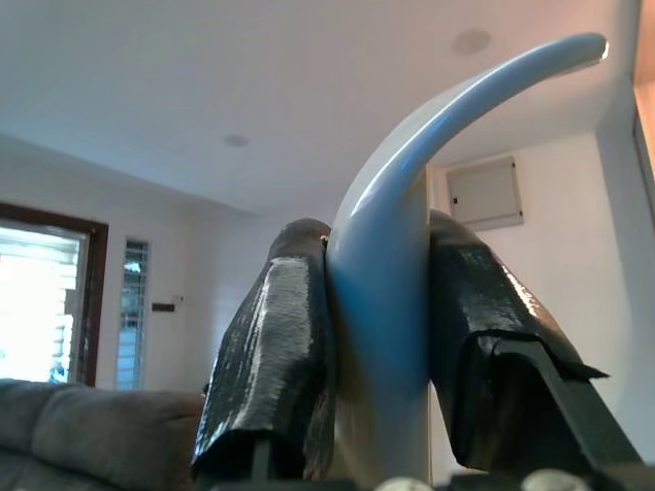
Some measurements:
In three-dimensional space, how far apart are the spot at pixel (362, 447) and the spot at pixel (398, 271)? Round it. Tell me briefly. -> I get 4 cm.
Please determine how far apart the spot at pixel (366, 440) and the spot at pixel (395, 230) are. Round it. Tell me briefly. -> 4 cm
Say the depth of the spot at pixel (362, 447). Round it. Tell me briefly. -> I'd estimate 8 cm.
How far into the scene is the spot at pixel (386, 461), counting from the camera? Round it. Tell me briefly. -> Maybe 8 cm.
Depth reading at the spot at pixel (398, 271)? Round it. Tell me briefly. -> Its depth is about 7 cm.
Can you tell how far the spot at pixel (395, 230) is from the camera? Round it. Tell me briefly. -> The spot at pixel (395, 230) sits about 7 cm away.
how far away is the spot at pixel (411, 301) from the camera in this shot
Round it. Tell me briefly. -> Somewhere near 7 cm.
